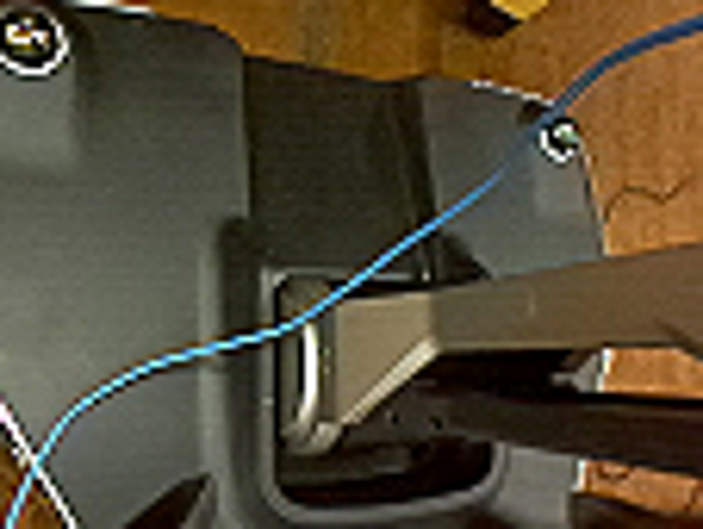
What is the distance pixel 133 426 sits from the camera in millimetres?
366

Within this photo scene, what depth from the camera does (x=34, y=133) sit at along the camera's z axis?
39.0 cm

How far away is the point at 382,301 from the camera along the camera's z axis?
0.32 meters

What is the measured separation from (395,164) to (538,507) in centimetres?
34.9

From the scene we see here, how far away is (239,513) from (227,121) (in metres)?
0.30

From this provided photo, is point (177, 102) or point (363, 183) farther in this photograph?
point (363, 183)

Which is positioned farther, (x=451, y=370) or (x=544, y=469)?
(x=544, y=469)

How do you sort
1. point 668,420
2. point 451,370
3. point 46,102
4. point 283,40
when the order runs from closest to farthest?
1. point 668,420
2. point 451,370
3. point 46,102
4. point 283,40

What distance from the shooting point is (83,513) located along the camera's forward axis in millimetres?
344

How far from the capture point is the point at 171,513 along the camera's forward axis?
0.10 m

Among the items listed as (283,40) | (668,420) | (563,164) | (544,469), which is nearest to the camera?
(668,420)

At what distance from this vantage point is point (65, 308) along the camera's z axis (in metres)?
0.37

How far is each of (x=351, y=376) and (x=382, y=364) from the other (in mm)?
27

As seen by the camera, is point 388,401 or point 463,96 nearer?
point 388,401

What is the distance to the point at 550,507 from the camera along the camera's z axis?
0.54 metres

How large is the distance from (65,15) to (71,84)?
0.06 meters

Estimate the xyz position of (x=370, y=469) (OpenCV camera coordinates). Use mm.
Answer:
(15, 175, 485)

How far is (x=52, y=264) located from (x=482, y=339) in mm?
291

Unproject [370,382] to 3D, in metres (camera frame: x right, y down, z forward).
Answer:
(0.010, 0.066, 0.320)

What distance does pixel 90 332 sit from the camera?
1.224 ft

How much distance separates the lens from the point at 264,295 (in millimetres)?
391

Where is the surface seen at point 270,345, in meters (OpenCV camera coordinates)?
(-0.055, 0.055, 0.378)

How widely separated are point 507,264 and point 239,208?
0.914 ft
